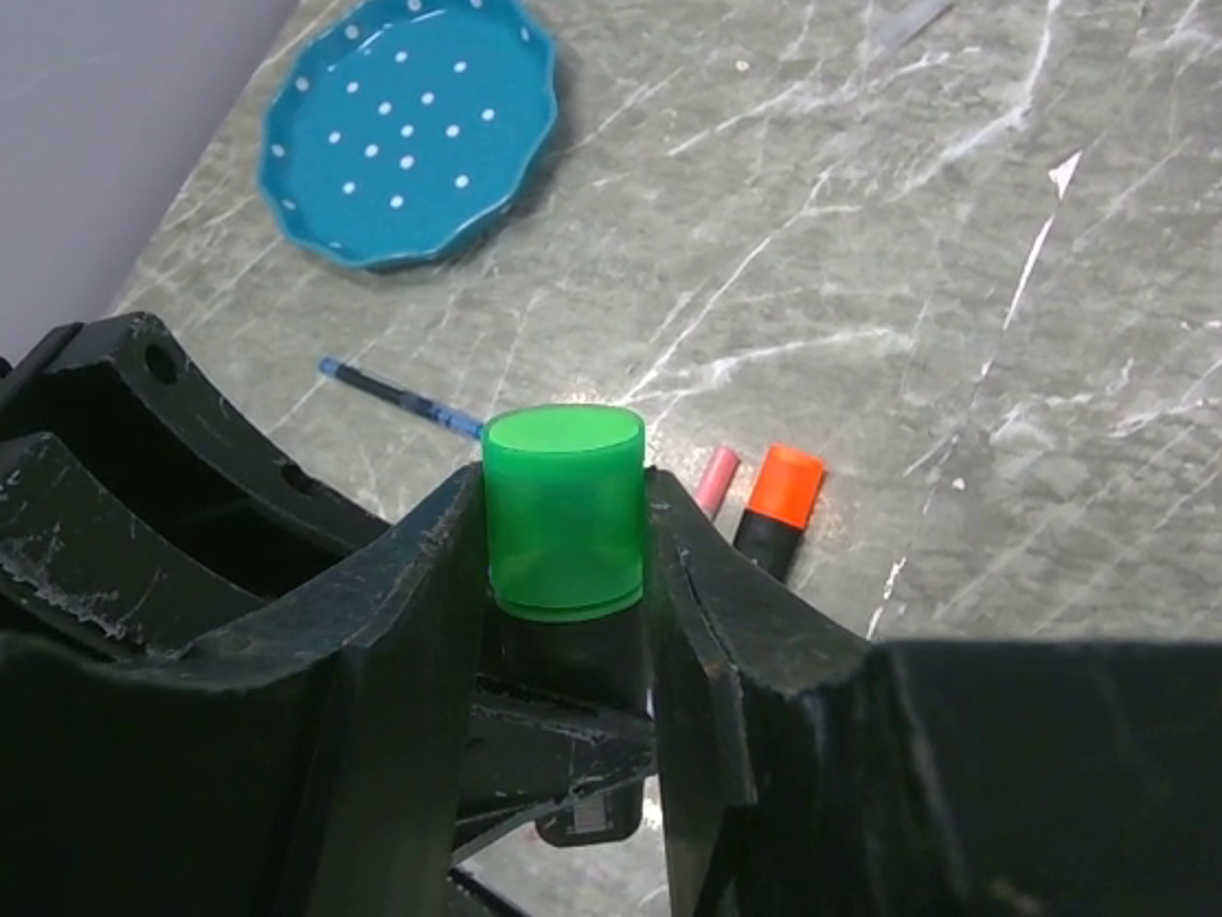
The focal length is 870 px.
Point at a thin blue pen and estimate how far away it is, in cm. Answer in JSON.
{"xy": [457, 422], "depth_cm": 45.8}
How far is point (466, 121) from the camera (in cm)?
51.1
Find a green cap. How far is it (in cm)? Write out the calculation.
Position in the image: (564, 466)
Opposite edges: (563, 404), (563, 619)
Apparent size = 619 - 404 = 215 px
Real size ≈ 3.6 cm
Distance = focal length * real size / apparent size = 870 * 3.6 / 215 = 14.6 cm
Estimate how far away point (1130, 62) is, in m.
0.419
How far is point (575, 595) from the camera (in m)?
0.143
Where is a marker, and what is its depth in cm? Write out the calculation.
Position in the image: (775, 521)
Opposite edges: (748, 499), (807, 523)
Apparent size = sqrt((807 - 748)^2 + (523 - 499)^2) = 64 px
Real size ≈ 2.8 cm
Distance = focal length * real size / apparent size = 870 * 2.8 / 64 = 38.1 cm
